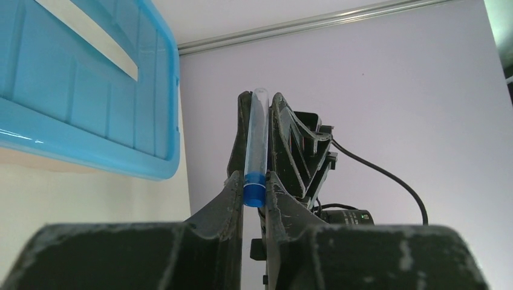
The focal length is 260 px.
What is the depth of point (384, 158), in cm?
73.8
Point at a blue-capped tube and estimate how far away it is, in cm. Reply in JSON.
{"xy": [255, 167], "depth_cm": 14.1}
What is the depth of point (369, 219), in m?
0.282
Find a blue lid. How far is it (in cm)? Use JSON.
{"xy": [91, 118], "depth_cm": 22.1}
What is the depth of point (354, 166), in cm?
74.6
